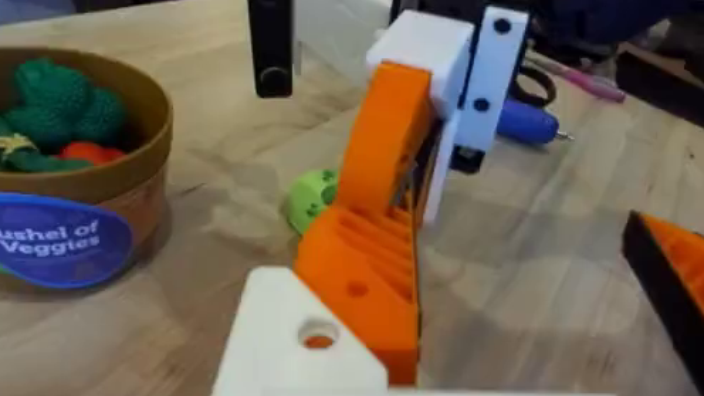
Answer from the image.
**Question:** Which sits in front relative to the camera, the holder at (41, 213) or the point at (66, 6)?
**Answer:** the holder at (41, 213)

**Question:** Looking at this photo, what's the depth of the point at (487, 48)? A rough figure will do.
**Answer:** roughly 22 centimetres

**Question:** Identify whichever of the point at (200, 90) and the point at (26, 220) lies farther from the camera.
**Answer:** the point at (200, 90)

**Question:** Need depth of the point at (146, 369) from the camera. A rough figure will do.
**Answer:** roughly 29 centimetres

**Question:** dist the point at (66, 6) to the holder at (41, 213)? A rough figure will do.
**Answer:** roughly 152 centimetres

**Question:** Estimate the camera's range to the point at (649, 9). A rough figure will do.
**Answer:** roughly 31 centimetres

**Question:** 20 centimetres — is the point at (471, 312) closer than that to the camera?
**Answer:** no

